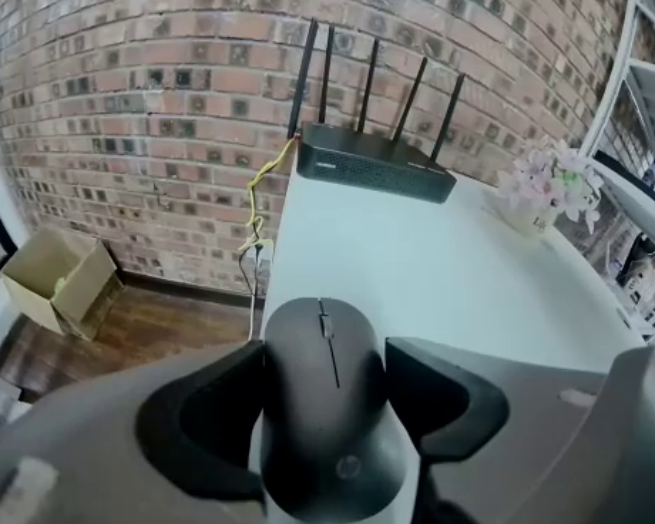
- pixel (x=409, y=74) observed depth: 14 inches.
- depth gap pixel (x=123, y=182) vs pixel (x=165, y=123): 4 inches.
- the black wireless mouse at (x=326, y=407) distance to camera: 4 inches.
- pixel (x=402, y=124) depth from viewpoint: 15 inches.
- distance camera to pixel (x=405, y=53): 13 inches.
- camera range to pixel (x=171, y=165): 18 inches.
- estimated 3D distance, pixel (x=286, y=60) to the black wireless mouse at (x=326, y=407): 21 inches.
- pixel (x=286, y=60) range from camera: 13 inches.
